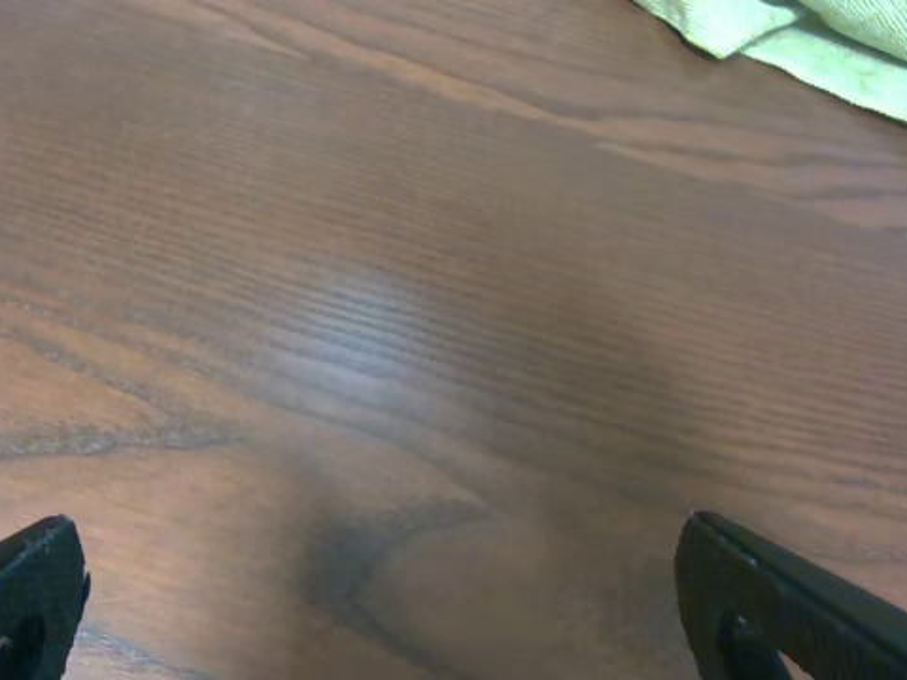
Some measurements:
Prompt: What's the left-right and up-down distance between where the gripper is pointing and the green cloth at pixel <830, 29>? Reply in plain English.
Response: Shift it 26.3 centimetres to the right and 8.8 centimetres up.

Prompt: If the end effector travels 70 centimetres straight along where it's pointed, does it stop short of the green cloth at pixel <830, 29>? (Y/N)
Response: N

